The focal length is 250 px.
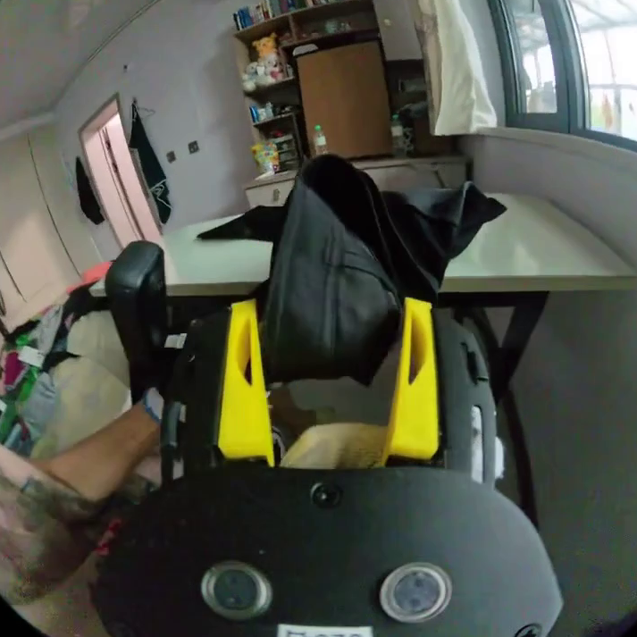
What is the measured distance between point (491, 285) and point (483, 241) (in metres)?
0.115

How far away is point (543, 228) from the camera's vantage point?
367mm

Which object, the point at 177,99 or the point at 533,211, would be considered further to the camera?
the point at 177,99

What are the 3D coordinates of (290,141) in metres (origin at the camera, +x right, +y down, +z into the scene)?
(-0.221, -1.283, 1.558)

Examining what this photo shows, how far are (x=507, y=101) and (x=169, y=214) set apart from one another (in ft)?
10.397

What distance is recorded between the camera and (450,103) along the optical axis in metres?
0.797

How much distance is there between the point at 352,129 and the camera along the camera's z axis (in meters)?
1.263

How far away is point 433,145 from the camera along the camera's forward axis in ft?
4.020

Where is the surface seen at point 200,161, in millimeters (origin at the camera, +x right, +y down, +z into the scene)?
(-1136, -1446, 1940)

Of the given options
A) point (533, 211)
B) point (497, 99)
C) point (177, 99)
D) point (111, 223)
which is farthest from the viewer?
point (111, 223)

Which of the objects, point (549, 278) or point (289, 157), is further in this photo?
point (289, 157)

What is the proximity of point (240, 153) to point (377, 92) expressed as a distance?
4.171 feet

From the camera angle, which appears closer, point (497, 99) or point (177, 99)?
point (497, 99)

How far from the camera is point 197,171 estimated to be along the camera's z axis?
79.22 inches

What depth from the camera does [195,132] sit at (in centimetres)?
176.4

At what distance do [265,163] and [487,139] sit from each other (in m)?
1.425

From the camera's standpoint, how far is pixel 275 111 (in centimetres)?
146.5

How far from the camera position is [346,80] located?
1107 millimetres

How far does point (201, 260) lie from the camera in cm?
52.9

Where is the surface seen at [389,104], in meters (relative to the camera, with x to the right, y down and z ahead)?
(0.432, -1.331, 1.174)

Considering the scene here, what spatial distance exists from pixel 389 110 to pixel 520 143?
0.933 metres

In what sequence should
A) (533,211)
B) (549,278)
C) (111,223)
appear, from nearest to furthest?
(549,278), (533,211), (111,223)

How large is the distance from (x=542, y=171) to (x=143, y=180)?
317.3 centimetres
